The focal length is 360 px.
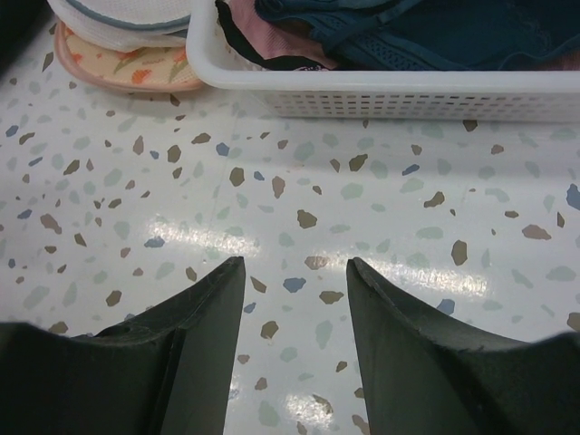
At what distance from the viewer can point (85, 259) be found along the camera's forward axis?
33.1 centimetres

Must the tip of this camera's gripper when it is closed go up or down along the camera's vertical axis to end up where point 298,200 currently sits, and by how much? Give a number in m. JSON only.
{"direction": "up", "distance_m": 0.038}

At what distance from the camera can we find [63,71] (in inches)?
15.56

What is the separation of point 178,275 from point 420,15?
28.1 cm

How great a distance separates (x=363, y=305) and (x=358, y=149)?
22.9 centimetres

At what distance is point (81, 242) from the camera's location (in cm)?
33.6

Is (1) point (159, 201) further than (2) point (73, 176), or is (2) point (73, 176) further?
(2) point (73, 176)

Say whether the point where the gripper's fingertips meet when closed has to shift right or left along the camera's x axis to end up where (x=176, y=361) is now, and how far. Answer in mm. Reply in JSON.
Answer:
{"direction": "left", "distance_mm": 22}

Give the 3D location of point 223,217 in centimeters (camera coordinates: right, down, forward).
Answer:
(-6.6, -0.5, 32.2)

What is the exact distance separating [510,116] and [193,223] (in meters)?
0.284

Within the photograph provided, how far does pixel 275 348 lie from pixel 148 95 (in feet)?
0.933

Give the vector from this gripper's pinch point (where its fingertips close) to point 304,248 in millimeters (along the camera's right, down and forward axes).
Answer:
(8, 4, 155)

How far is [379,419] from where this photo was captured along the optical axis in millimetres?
94

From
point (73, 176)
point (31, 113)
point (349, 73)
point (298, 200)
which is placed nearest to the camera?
point (349, 73)

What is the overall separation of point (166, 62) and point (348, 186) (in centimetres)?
20.8

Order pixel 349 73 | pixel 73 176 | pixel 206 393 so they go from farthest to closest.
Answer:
pixel 73 176 > pixel 349 73 > pixel 206 393

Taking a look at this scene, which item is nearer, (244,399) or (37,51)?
(244,399)

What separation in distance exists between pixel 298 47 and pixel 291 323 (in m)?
0.221

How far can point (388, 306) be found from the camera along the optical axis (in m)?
0.092

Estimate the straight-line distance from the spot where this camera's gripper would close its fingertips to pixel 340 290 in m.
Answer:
0.151

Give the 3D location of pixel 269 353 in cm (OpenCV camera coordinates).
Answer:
(-2.2, 10.5, 28.6)

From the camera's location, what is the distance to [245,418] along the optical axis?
0.904 ft

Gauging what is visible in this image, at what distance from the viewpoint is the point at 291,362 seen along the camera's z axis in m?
0.282

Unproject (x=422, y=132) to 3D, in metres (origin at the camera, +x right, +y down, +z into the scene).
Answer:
(0.112, -0.080, 0.316)

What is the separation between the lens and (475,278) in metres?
0.278

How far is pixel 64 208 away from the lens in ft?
1.144

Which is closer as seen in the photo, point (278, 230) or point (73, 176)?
point (278, 230)
